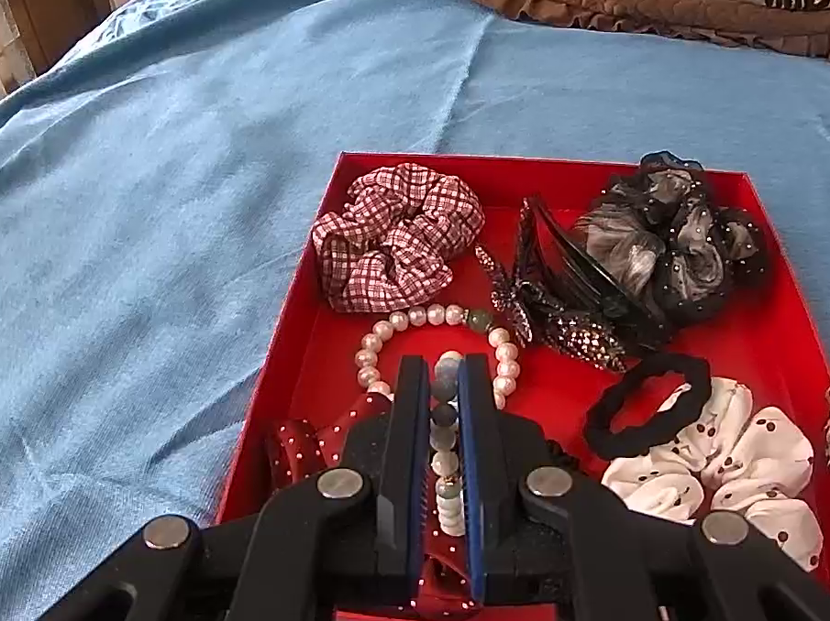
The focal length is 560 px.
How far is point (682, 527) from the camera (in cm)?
7.0
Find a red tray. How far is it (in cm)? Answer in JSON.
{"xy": [770, 339], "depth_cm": 24.3}
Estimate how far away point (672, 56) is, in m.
0.487
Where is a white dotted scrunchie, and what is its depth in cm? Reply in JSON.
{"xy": [735, 468], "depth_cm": 17.4}
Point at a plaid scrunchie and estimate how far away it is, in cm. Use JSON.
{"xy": [399, 235], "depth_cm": 25.8}
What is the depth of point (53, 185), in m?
0.365
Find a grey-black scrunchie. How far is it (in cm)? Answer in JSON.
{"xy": [680, 235], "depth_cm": 24.2}
